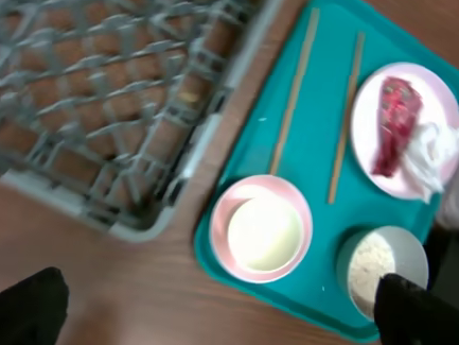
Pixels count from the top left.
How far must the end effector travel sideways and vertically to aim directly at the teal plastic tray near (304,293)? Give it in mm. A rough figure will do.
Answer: right: 106 mm and down: 274 mm
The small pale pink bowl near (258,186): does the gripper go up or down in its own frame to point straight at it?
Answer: down
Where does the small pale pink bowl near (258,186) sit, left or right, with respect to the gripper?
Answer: right
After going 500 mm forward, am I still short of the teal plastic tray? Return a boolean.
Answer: false
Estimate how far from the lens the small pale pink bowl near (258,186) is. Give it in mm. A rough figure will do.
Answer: 390 mm
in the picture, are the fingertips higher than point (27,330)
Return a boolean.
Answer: true
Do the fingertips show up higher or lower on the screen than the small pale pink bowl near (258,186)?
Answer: lower
